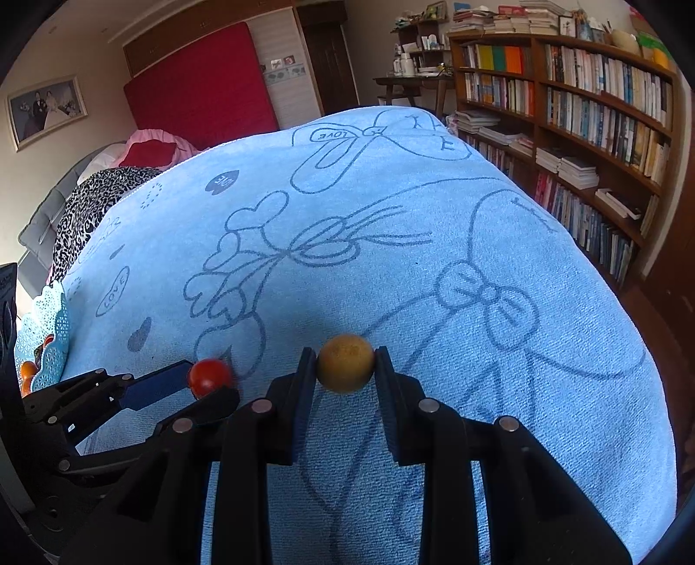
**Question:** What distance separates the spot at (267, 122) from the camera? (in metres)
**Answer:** 2.785 m

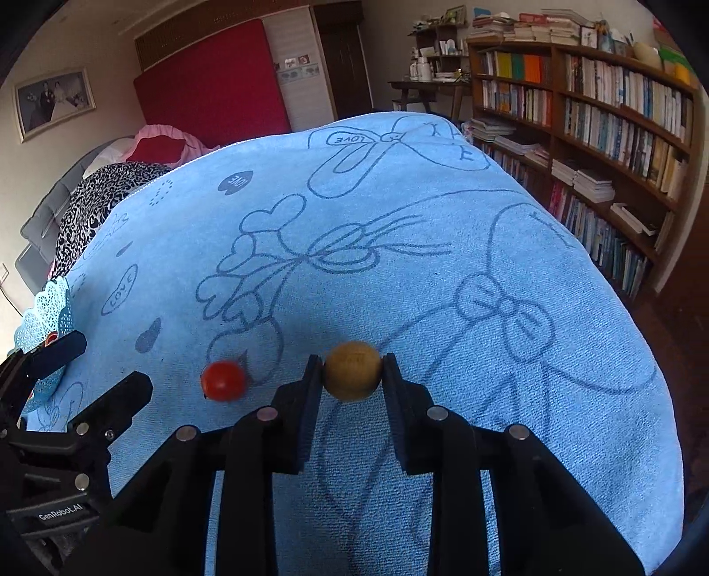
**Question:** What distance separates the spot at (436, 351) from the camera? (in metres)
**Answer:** 0.145 m

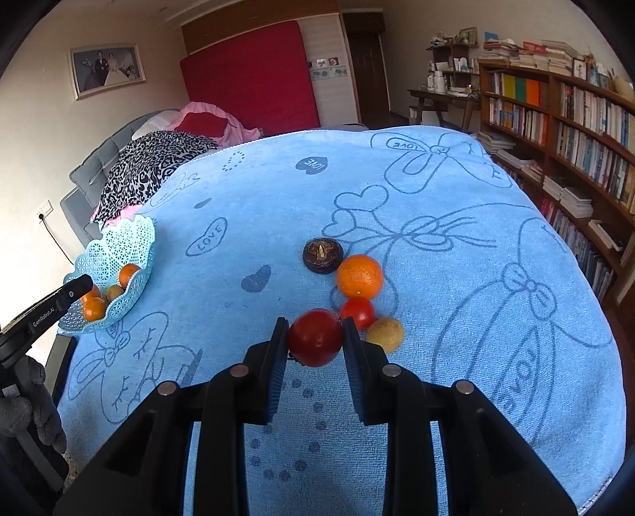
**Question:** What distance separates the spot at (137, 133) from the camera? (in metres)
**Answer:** 1.479 m

